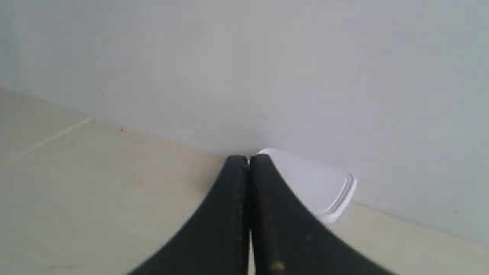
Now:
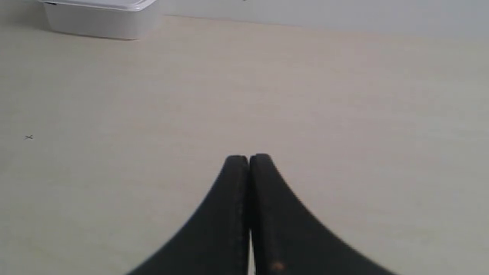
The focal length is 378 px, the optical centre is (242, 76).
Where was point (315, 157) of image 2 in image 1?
out of view
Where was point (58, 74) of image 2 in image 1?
out of view
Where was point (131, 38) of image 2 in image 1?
hidden
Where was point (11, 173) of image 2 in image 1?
out of view
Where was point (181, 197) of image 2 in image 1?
out of view
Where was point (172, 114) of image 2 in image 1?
out of view
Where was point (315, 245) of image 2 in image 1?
on the gripper
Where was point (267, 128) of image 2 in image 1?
out of view
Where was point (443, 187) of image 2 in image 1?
out of view
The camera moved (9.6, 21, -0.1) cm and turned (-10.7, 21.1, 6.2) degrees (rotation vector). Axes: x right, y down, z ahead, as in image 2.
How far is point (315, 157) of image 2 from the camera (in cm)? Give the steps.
In image 1: out of view, so can't triangulate
Depth by eye ≈ 40.4 cm
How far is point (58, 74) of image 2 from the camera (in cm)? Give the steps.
In image 1: out of view, so can't triangulate
Depth by eye ≈ 52.6 cm
